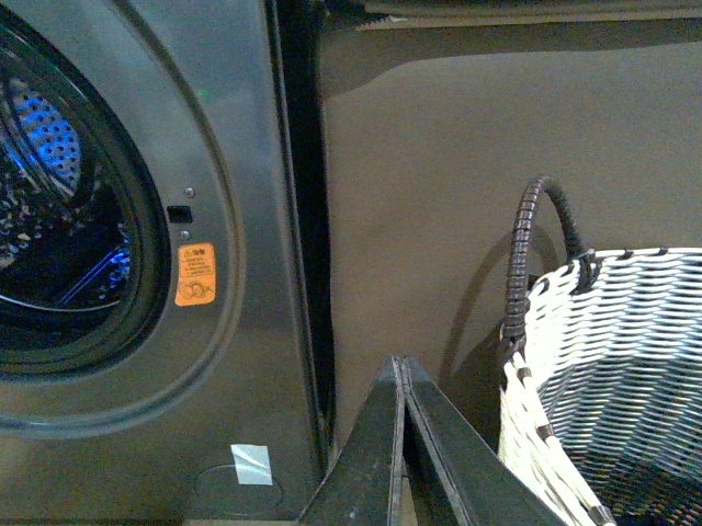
Is the surface at (578, 68) farther from the camera than the yellow sticker seen at (194, 275)?
[A] Yes
[B] No
Answer:
B
Is the surface at (255, 409) farther from the camera than the surface at (332, 190)?
[A] No
[B] Yes
Answer:
B
Is the surface at (363, 25) farther from the camera than the surface at (55, 375)?
[A] No
[B] Yes
Answer:
A
Is the surface at (620, 130) farther from the camera than the surface at (302, 450)?
[A] Yes
[B] No
Answer:
B
Please give distance of the yellow sticker seen at (194, 275) from the surface at (620, 130).
[A] 67 centimetres
[B] 35 centimetres
[C] 239 centimetres
[D] 126 centimetres
Answer:
B
How far apart, point to point, are the surface at (55, 375) and the surface at (302, 450)?
[A] 17 centimetres
[B] 71 centimetres
[C] 44 centimetres
[D] 27 centimetres
Answer:
D
Can you measure the surface at (255, 409) to the surface at (363, 25)?
[A] 37 centimetres
[B] 75 centimetres
Answer:
A
